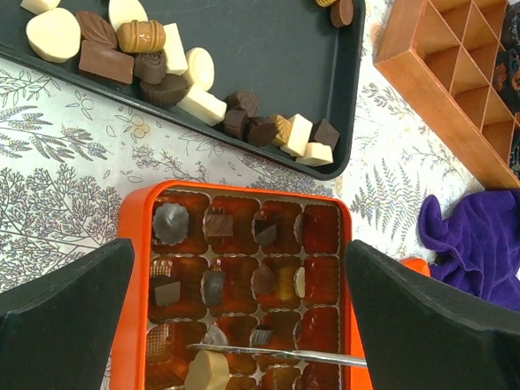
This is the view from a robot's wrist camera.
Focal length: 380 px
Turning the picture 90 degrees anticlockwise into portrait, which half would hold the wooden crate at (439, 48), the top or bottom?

top

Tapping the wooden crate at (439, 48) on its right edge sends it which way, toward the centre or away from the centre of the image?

toward the centre

